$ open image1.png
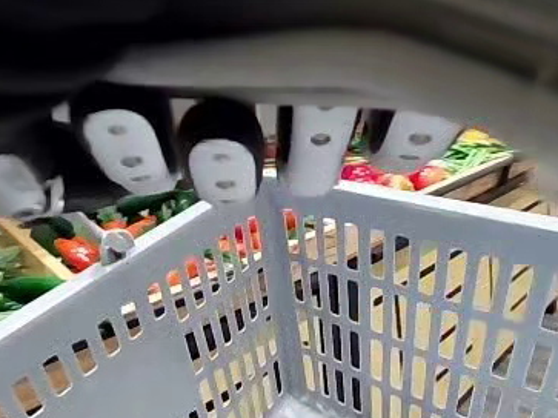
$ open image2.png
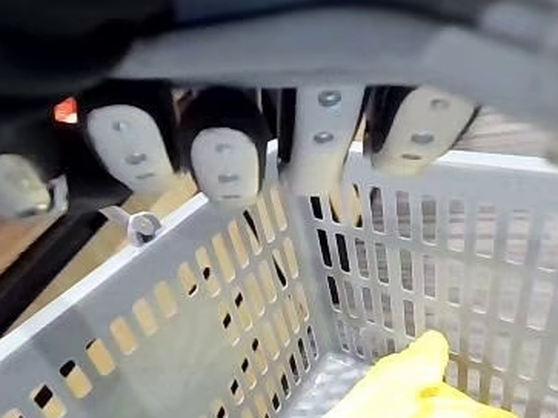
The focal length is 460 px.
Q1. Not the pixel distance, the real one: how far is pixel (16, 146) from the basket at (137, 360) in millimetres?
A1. 166

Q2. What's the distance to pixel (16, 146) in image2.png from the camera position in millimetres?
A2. 76

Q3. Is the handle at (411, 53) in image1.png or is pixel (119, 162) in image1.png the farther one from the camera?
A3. pixel (119, 162) in image1.png

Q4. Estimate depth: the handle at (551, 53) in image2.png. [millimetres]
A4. 59

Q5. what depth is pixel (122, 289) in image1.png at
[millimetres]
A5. 222

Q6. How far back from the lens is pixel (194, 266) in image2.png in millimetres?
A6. 239

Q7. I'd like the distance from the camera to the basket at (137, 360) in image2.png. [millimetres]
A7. 217

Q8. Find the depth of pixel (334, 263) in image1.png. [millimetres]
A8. 303

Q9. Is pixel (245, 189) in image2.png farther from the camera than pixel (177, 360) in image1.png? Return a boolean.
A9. false

